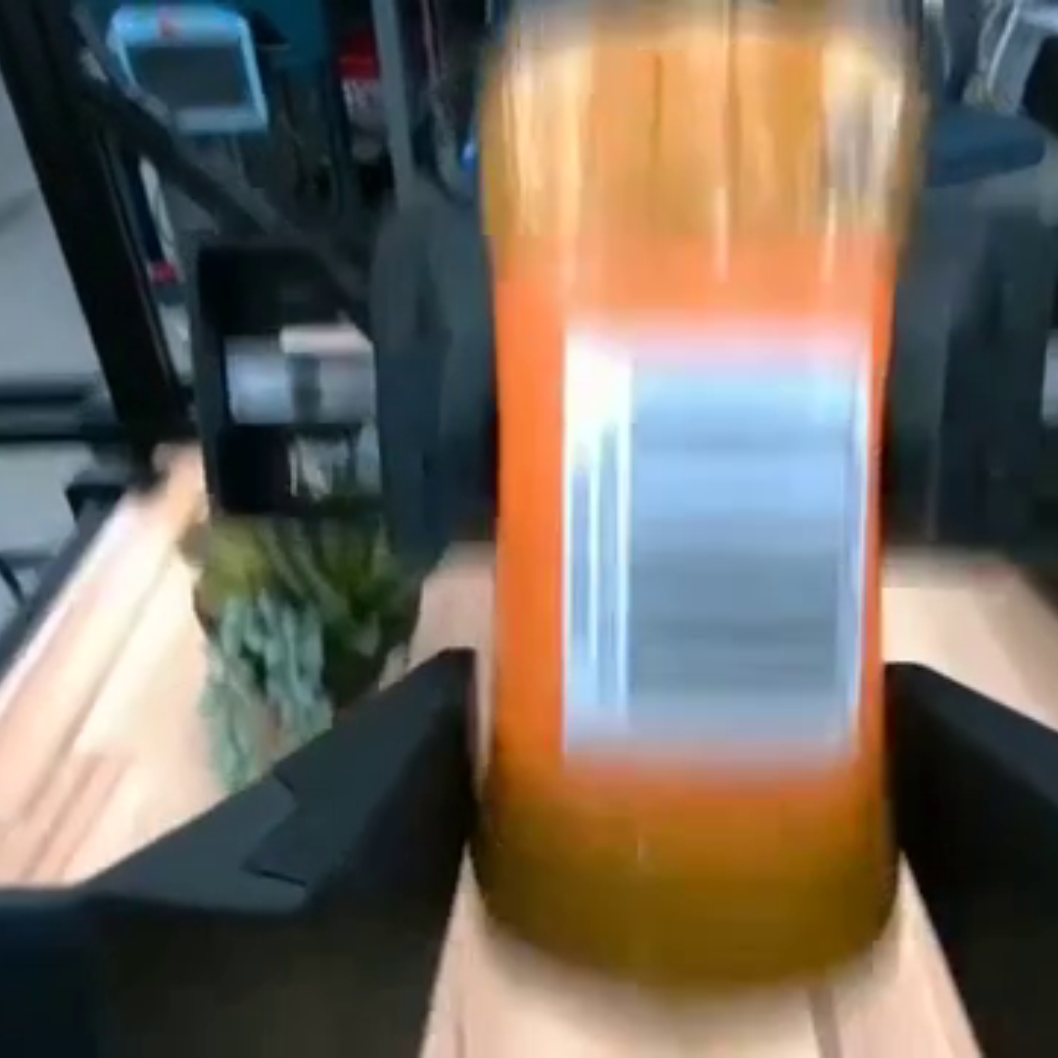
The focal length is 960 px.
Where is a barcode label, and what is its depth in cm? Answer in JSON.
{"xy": [718, 421], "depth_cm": 8.5}
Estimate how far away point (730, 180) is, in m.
0.08
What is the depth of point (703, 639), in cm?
8.4
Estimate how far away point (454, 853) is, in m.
0.09
